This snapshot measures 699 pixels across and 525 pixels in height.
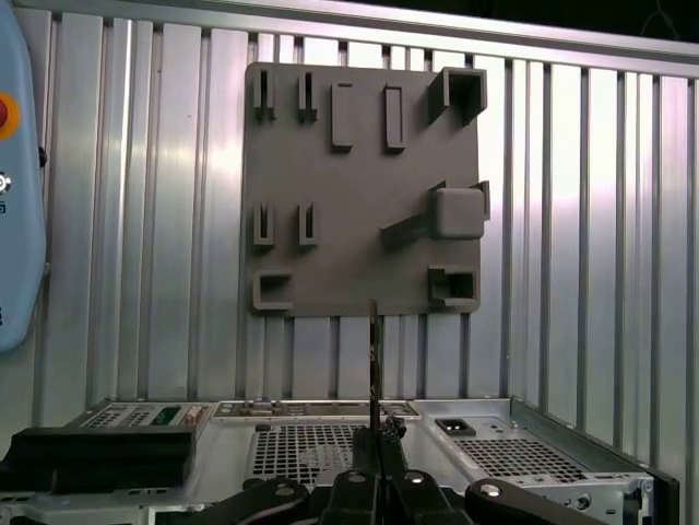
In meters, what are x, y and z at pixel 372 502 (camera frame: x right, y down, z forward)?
(0.005, 0.053, 0.098)

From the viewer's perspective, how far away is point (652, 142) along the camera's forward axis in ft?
1.382

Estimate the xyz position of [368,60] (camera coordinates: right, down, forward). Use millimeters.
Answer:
(17, -184, 383)

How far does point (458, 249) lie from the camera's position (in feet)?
1.265

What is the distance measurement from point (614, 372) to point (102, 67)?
0.532 metres

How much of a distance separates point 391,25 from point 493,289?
257 millimetres

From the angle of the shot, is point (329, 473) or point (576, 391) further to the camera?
point (576, 391)

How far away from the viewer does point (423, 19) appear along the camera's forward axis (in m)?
0.392

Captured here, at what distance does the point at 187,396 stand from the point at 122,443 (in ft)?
0.452

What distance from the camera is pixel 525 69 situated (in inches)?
16.01

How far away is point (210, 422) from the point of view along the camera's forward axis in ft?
0.998

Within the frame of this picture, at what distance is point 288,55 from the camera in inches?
14.73

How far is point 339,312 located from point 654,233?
0.320m

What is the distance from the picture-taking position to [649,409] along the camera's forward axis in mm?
414

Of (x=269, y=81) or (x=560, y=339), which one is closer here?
(x=269, y=81)

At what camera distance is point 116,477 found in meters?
0.207

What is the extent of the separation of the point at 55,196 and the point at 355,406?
0.973 ft

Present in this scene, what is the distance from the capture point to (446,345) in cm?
38.9

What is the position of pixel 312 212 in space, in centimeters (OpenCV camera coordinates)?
(-3.0, -4.4, 35.1)

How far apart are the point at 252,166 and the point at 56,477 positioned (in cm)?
25.0

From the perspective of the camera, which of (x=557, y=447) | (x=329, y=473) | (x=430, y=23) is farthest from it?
(x=430, y=23)

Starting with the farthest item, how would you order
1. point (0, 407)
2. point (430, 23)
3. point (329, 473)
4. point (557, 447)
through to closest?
point (430, 23)
point (0, 407)
point (557, 447)
point (329, 473)

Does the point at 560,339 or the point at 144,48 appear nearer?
the point at 144,48
